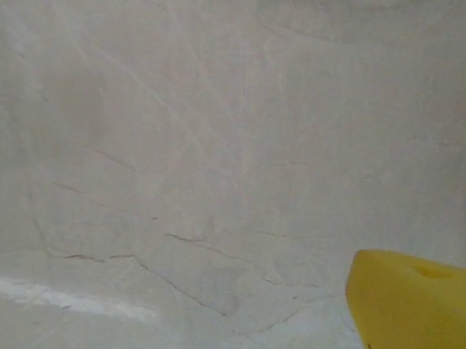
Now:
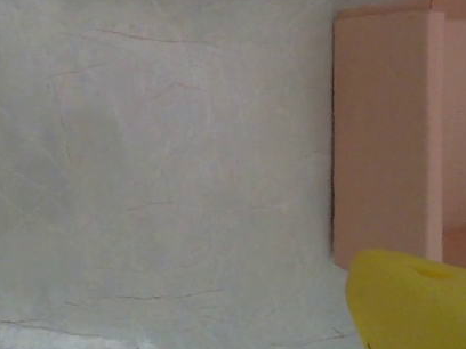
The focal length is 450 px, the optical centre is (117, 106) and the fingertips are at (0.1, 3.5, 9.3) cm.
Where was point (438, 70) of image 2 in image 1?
out of view
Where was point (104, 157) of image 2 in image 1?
[267, 124]
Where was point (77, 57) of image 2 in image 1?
[262, 45]
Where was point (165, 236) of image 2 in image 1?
[298, 189]
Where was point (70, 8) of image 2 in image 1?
[262, 6]
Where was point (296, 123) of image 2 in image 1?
[404, 113]
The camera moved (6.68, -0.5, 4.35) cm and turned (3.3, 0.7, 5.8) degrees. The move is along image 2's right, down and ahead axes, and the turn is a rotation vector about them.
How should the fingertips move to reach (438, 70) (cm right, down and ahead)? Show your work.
In image 1: out of view, so can't triangulate
Depth ≈ 13.9 cm
Right of the camera = (x − centre x) × depth / focal length = (438 − 117) × 13.9 / 450 = 9.9 cm
Down from the camera = (y − centre y) × depth / focal length = (70 − 106) × 13.9 / 450 = -1.1 cm
Offset = (right, down, depth) − fingertips = (9.9, -1.1, 13.9) − (0.1, 3.5, 9.3) = (9.8, -4.6, 4.6) cm
Would closing now pinch that exact spot? no
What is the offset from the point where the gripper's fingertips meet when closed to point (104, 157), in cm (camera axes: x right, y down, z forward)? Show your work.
In image 1: (267, 124)
Lens distortion: small
With the camera's turn undone = (267, 124) rotated by (-3.3, -0.7, -5.8) degrees = (264, 135)
Shift in x = 264 − 104 = 160 px
Pixels from centre = 264 − 117 = 147 px
Depth = (focal length × move right − pixels from centre × move ahead) / shift = (450 × 6.68 − 147 × 4.35) / 160 = (3006 − 639.45) / 160 = 2366.55 / 160 = 14.8 cm
Right of the camera = (x − centre x) × depth / focal length = (104 − 117) × 14.8 / 450 = -0.4 cm
Down from the camera = (y − centre y) × depth / focal length = (157 − 106) × 14.8 / 450 = 1.7 cm
Offset = (right, down, depth) − fingertips = (-0.4, 1.7, 14.8) − (0.1, 3.5, 9.3) = (-0.5, -1.8, 5.5) cm
Would closing now pinch that exact spot? no
